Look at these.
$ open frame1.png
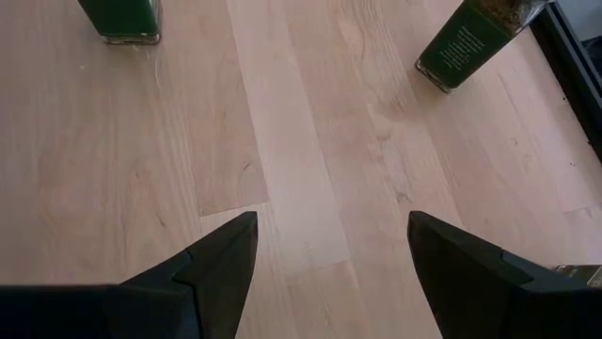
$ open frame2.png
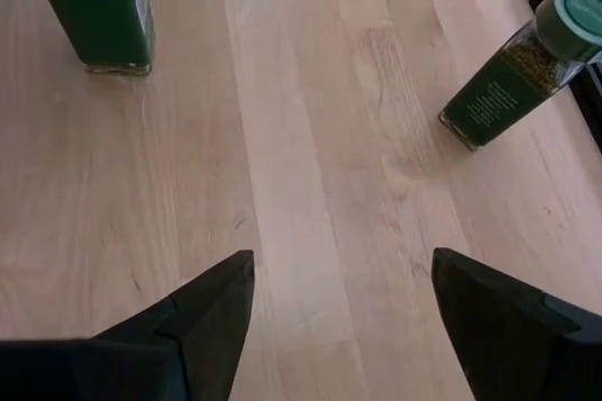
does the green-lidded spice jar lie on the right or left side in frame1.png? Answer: left
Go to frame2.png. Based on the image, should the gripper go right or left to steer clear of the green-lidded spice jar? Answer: left
